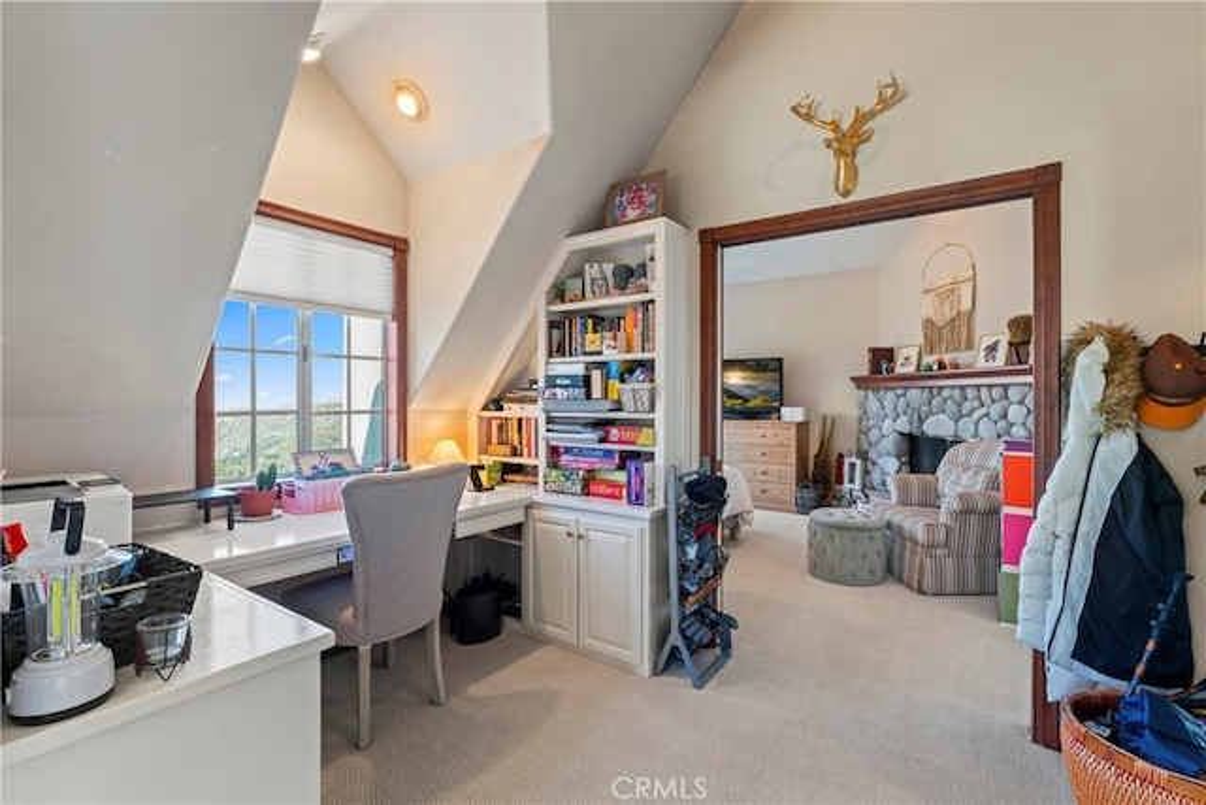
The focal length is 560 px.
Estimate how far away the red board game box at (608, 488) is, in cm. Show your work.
Endpoints: (586, 486), (625, 491)
Actual size ≈ 20.0 cm
Apparent size = √((625 − 586)² + (491 − 486)²) = 39 px
Depth = focal length × actual size ÷ apparent size = 560 × 20.0 ÷ 39 = 287.2 cm
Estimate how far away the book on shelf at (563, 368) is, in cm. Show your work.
Endpoints: (545, 368), (586, 368)
Actual size ≈ 21.3 cm
Apparent size = 586 − 545 = 41 px
Depth = focal length × actual size ÷ apparent size = 560 × 21.3 ÷ 41 = 290.9 cm
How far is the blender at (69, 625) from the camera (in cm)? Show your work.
Endpoints: (60, 498), (60, 720)
Actual size ≈ 35.3 cm
Apparent size = 720 − 498 = 222 px
Depth = focal length × actual size ÷ apparent size = 560 × 35.3 ÷ 222 = 89.0 cm
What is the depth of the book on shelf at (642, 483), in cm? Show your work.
Endpoints: (641, 460), (641, 506)
Actual size ≈ 21.9 cm
Apparent size = 506 − 460 = 46 px
Depth = focal length × actual size ÷ apparent size = 560 × 21.9 ÷ 46 = 266.6 cm
